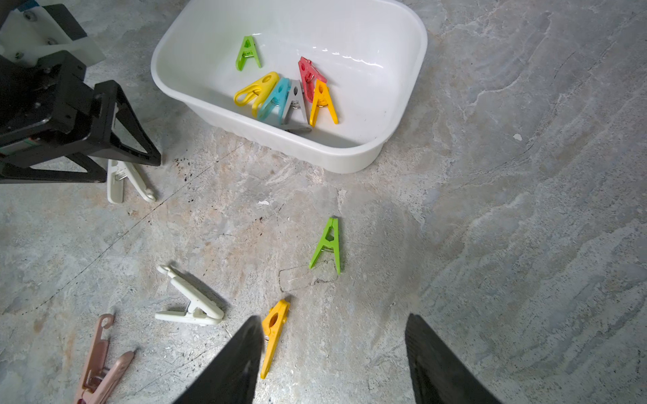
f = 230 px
Am I closer to the shallow white plastic storage box @ column 353, row 159 or to the pink clothespin @ column 101, row 363? Reply in plain English.

Of the shallow white plastic storage box @ column 353, row 159 and the pink clothespin @ column 101, row 363, the one closer to the gripper's fingertips is the shallow white plastic storage box.

what's the in-plane offset to the yellow clothespin @ column 275, row 335 from the tool tip's line
Reply in plain English.

Getting the TCP in line with the yellow clothespin @ column 275, row 335 takes 4.6 centimetres left and 9.2 centimetres down.

Is the gap between the fingertips and the green clothespin @ column 332, row 230 smaller than 9 centimetres? (Y/N)

N.

